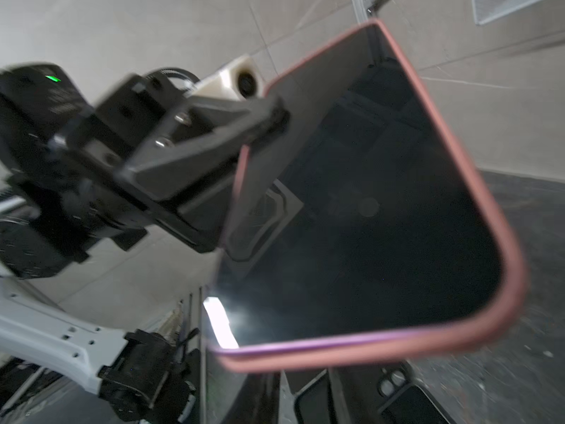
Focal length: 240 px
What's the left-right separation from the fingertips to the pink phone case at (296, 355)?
2 millimeters left
